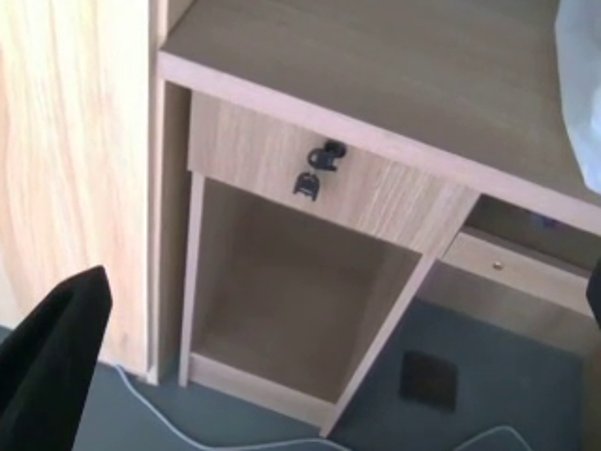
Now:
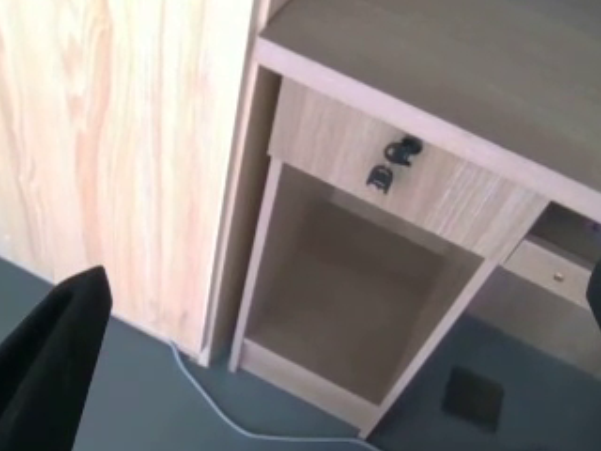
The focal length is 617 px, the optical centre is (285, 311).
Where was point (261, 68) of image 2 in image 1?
[168, 83]
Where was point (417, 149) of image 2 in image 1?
[341, 153]
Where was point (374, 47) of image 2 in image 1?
[285, 50]
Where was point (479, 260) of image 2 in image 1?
[418, 256]
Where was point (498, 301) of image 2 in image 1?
[440, 285]
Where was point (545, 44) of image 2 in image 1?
[459, 28]
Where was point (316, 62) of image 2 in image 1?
[225, 73]
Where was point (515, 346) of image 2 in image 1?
[464, 323]
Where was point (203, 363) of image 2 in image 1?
[152, 382]
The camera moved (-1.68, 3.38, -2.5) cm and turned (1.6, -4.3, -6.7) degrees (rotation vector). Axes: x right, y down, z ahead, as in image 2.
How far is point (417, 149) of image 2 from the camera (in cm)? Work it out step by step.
In image 1: (341, 153)
Lens distortion: small
Corrected for the turn = (341, 153) rotated by (-1.6, 4.3, 6.7) degrees = (405, 180)
Disparity in y = 180 - 149 = 31 px
Pixels from centre = 180 - 311 = -131 px
Depth = (focal length * move down - pixels from centre * move ahead) / disparity = (617 * 3.38 - (-131) * (-2.5)) / 31 = (2085.46 - 327.5) / 31 = 1757.96 / 31 = 56.7 cm
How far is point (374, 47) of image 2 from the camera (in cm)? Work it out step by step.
In image 1: (285, 50)
Lens distortion: small
Corrected for the turn = (285, 50) rotated by (-1.6, 4.3, 6.7) degrees = (360, 73)
Disparity in y = 73 - 47 = 26 px
Pixels from centre = 73 - 311 = -238 px
Depth = (focal length * move down - pixels from centre * move ahead) / disparity = (617 * 3.38 - (-238) * (-2.5)) / 26 = (2085.46 - 595) / 26 = 1490.46 / 26 = 57.3 cm
